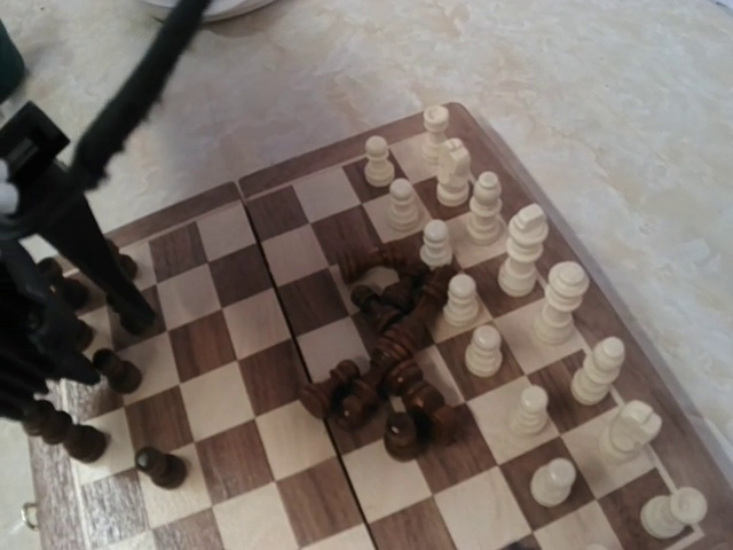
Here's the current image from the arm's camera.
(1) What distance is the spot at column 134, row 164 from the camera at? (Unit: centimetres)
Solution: 39.0 cm
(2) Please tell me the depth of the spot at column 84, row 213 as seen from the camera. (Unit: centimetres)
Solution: 20.1 cm
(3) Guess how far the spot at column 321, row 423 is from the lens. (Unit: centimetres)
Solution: 25.0 cm
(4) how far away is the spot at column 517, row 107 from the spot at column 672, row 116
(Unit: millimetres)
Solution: 107 mm
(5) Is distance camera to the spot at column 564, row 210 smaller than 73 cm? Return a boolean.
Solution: true
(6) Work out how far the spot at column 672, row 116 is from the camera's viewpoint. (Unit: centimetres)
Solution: 35.7 cm
